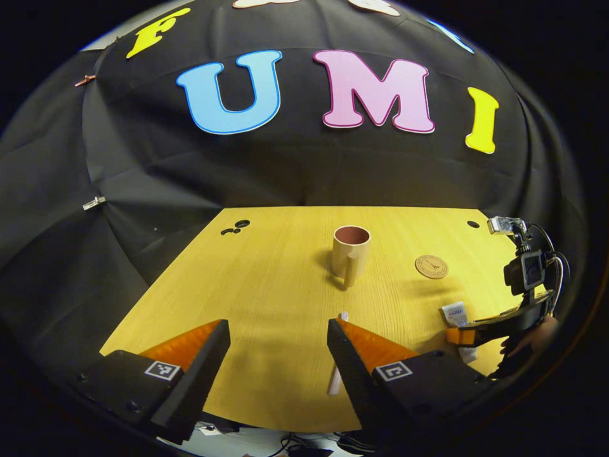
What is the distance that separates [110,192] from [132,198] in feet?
0.313

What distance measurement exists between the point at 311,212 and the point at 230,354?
0.549 meters

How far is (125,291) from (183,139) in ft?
2.223

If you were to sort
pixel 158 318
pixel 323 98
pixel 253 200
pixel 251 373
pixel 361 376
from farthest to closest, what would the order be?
pixel 253 200, pixel 323 98, pixel 158 318, pixel 251 373, pixel 361 376

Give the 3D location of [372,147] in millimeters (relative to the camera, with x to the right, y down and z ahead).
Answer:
(210, -273, 542)

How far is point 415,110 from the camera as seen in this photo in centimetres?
42.9

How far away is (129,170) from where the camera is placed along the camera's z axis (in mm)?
493

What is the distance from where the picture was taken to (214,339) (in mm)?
102

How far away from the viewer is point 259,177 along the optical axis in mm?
639

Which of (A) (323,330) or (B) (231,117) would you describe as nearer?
(A) (323,330)

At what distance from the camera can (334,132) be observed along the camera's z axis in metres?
0.522

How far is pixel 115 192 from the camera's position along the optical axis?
46.3cm

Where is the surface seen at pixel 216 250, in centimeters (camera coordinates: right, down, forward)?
(-23.9, 6.7, 51.1)

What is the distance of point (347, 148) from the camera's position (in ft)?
1.817

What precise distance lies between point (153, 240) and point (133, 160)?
14.41 inches

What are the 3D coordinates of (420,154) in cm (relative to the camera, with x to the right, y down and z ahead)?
(37.7, -26.4, 53.0)

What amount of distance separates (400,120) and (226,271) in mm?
662

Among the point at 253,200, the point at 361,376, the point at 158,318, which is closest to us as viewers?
the point at 361,376

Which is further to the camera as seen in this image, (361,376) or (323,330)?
(323,330)

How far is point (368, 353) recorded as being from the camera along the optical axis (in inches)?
3.67

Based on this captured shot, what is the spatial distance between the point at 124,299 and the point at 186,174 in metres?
0.608

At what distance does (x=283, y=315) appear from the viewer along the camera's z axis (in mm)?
335

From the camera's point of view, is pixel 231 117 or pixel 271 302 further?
pixel 231 117
